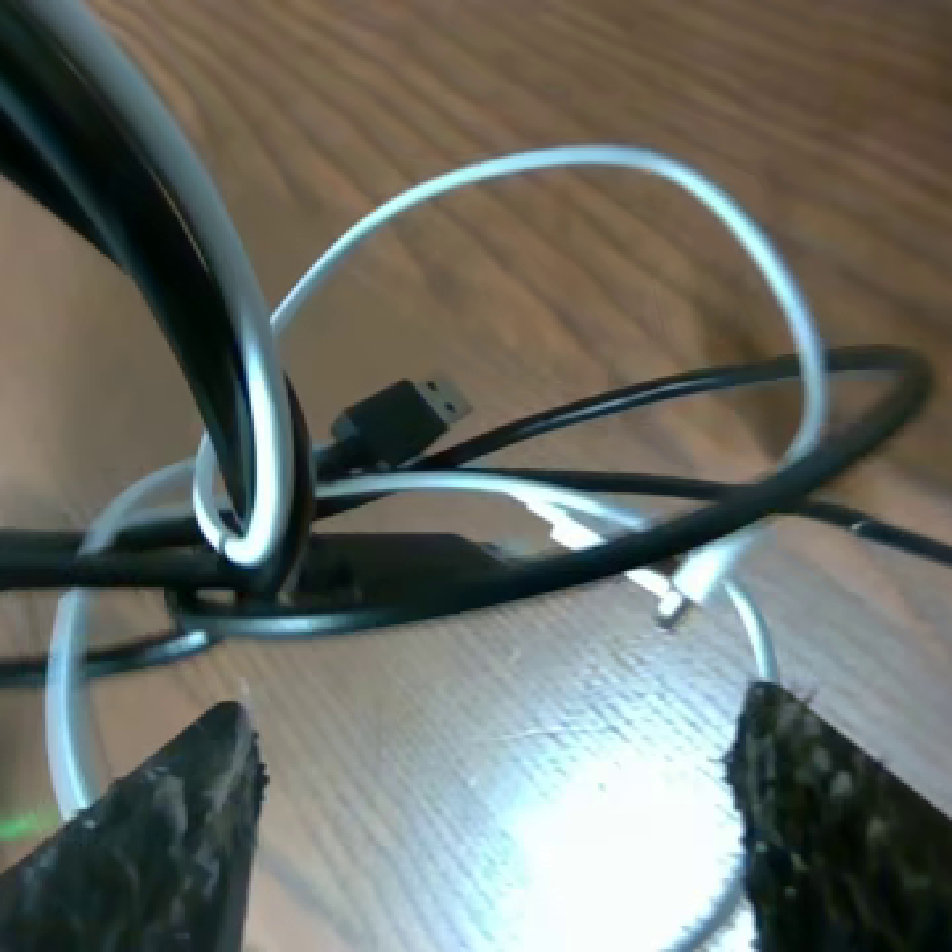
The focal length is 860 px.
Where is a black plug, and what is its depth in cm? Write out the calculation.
Pixel: (403, 419)
Edge pixels: (371, 395), (405, 463)
Apparent size = √((405 - 371)² + (463 - 395)²) = 76 px
Real size ≈ 1.6 cm
Distance from the camera = focal length · real size / apparent size = 860 · 1.6 / 76 = 18.1 cm
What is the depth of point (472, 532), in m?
0.27
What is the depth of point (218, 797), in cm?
8.3
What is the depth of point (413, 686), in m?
0.27
